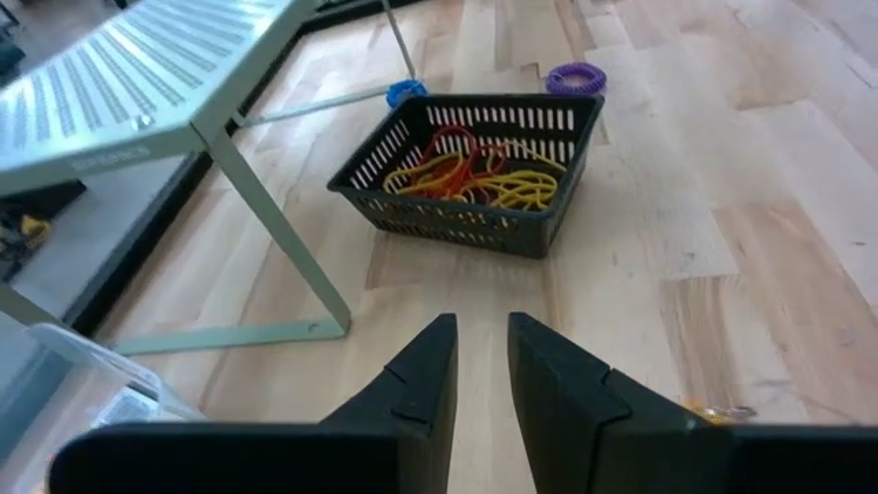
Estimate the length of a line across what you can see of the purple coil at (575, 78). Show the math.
Real span ~ 5.0 cm
Endpoints: (548, 78), (605, 78)
Span in the image = 605 - 548 = 57 px
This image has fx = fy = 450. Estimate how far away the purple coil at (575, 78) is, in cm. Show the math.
Distance from the camera = focal length * real span / span in the image = 450 * 5.0 / 57 = 39.5 cm
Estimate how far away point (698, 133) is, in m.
0.307
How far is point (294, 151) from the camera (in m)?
0.459
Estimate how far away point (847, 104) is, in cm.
28.5
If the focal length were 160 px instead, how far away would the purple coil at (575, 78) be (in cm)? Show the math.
Distance from the camera = focal length * real span / span in the image = 160 * 5.0 / 57 = 14.0 cm
